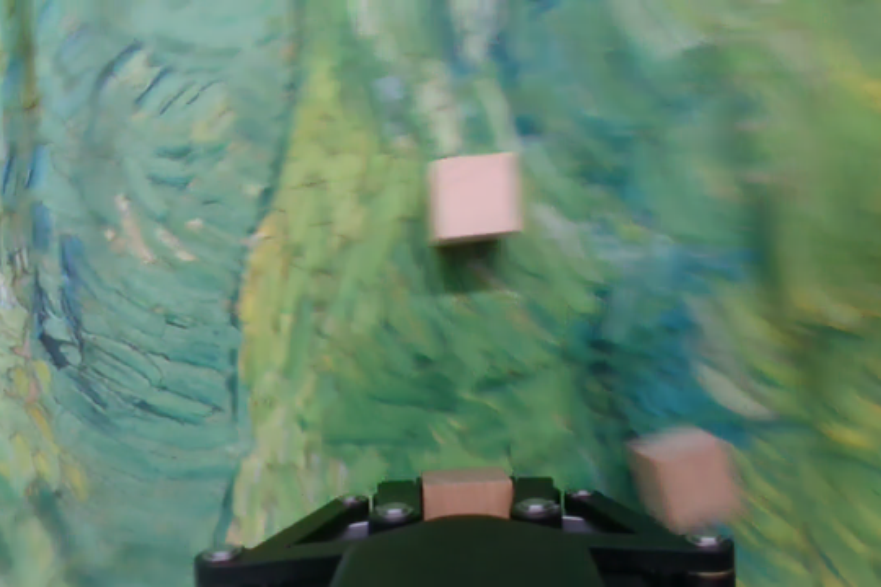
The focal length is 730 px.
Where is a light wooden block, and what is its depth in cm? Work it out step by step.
Pixel: (686, 475)
Edge pixels: (640, 492), (732, 466)
Size in pixels = √((732 - 640)² + (492 - 466)²) = 96 px
Physical size ≈ 4.0 cm
Distance = focal length × physical size / size in pixels = 730 × 4.0 / 96 = 30.4 cm
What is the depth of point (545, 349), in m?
0.310
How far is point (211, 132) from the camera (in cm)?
29.0
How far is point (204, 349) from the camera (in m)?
0.290
